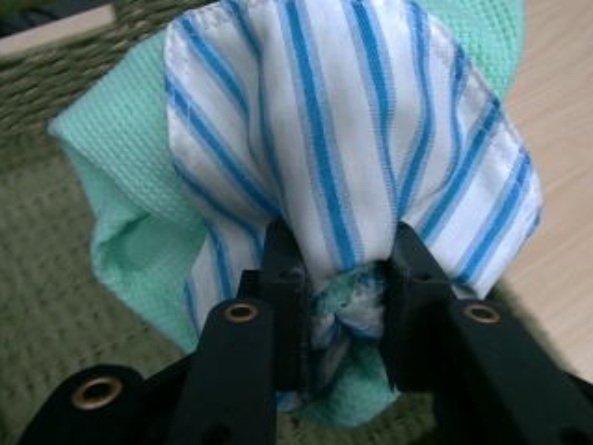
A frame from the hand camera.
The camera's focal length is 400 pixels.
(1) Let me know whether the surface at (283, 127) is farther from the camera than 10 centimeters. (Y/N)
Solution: N
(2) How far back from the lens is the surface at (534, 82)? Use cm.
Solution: ~37.7 centimeters
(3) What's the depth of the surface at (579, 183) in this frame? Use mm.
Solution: ~332 millimeters
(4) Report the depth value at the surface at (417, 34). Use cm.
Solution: ~9.3 centimeters
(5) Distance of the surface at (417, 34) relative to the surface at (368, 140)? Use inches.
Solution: ~1.2 inches
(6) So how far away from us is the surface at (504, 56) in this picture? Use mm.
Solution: ~115 millimeters
